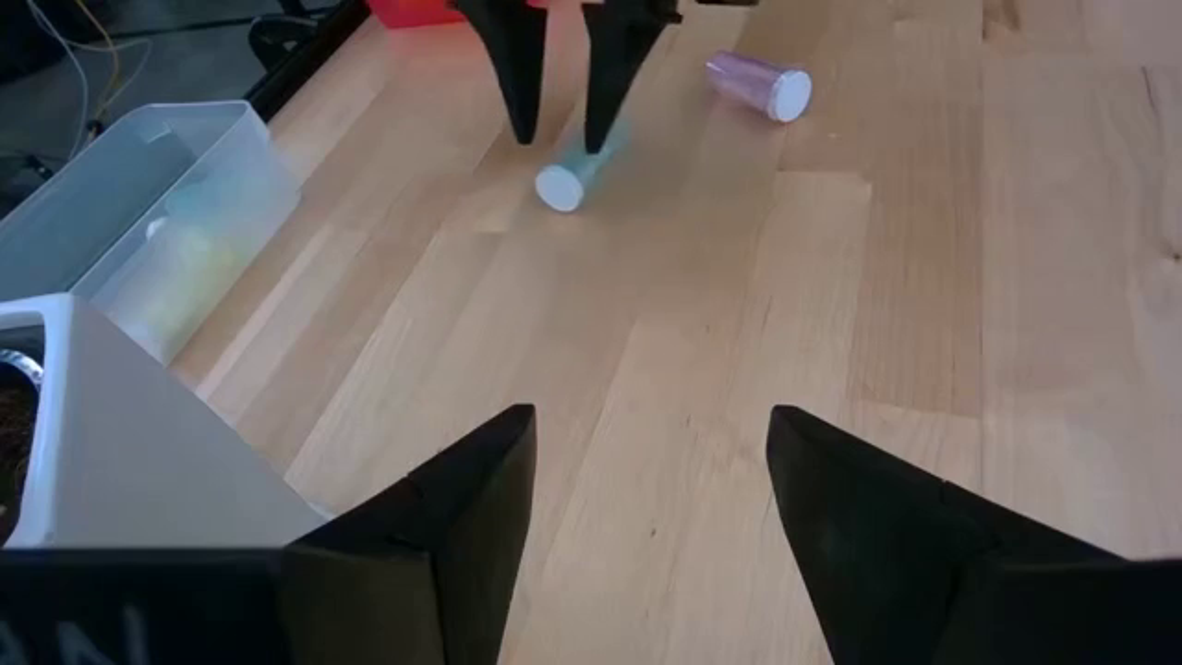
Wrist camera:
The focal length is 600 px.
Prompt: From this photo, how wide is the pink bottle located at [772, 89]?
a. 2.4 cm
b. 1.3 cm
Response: a

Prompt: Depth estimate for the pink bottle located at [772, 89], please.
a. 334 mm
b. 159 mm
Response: a

